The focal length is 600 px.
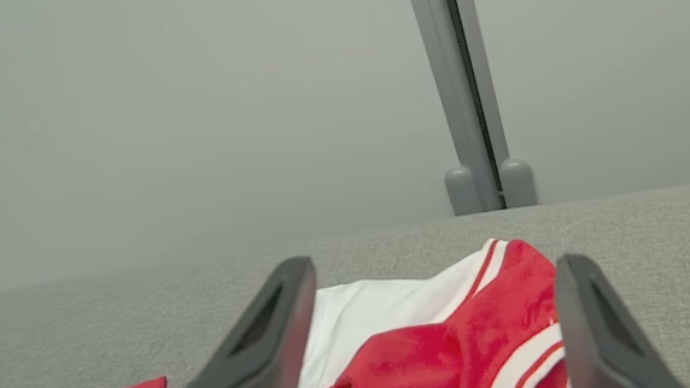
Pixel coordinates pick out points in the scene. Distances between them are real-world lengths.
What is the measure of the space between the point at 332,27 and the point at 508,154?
0.25 metres

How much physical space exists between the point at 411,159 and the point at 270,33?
0.738ft

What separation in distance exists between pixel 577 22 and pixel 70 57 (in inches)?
24.32

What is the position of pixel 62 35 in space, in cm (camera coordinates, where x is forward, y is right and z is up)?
(78.0, -34.7, 19.7)

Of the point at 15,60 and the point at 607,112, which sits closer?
the point at 607,112

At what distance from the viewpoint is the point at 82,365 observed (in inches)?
16.19

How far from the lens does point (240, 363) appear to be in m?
0.09

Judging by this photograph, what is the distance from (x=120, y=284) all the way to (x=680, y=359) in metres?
0.43

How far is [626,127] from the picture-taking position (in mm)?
635

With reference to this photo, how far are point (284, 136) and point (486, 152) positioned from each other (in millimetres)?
257

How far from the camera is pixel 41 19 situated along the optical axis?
2.546 ft

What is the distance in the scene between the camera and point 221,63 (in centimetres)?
74.3

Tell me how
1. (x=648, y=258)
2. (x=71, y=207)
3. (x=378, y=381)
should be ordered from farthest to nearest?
(x=71, y=207), (x=648, y=258), (x=378, y=381)

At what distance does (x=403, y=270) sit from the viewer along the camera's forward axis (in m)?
0.37

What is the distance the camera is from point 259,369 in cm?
8.5

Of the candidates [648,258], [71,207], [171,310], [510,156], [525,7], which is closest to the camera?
[648,258]

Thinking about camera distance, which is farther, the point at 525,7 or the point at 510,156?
the point at 510,156

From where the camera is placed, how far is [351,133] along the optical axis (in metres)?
0.74

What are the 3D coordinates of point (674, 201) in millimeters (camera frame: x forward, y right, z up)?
(337, 197, -5)

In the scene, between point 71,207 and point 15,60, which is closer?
point 15,60

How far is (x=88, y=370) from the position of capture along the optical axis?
0.40 metres

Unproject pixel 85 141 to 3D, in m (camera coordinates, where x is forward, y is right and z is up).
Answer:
(0.867, -0.352, 0.072)

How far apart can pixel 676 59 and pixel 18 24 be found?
2.553 feet
